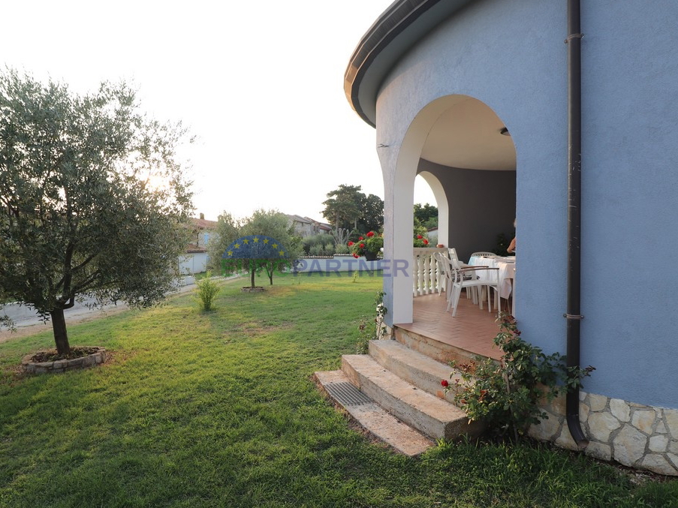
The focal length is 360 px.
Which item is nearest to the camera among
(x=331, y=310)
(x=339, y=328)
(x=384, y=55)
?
(x=384, y=55)

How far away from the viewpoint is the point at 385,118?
531 centimetres

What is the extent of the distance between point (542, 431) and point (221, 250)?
13.9m

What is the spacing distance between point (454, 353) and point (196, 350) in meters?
4.35

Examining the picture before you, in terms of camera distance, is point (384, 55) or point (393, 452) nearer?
point (393, 452)

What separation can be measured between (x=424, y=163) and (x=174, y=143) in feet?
19.6

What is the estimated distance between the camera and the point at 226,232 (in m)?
15.4

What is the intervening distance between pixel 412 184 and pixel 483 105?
1.75 m

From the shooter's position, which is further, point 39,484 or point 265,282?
point 265,282

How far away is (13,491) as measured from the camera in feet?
8.03

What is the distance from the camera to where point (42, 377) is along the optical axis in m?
4.90

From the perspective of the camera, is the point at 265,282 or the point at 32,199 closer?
the point at 32,199

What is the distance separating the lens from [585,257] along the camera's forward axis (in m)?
2.84

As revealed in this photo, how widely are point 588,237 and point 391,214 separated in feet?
8.34

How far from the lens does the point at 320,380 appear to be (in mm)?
4556

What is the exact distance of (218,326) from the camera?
26.6ft

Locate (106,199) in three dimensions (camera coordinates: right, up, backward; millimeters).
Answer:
(-3088, 716, -4632)

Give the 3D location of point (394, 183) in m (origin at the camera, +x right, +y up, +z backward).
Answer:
(0.72, 0.93, -4.86)

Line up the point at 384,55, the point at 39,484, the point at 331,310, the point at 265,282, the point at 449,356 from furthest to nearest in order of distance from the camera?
the point at 265,282, the point at 331,310, the point at 384,55, the point at 449,356, the point at 39,484

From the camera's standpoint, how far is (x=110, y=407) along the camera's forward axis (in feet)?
12.8

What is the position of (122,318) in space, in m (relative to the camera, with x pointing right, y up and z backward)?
(-5.82, -1.73, -9.37)

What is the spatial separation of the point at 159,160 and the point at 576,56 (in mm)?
5330

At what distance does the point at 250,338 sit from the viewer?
271 inches
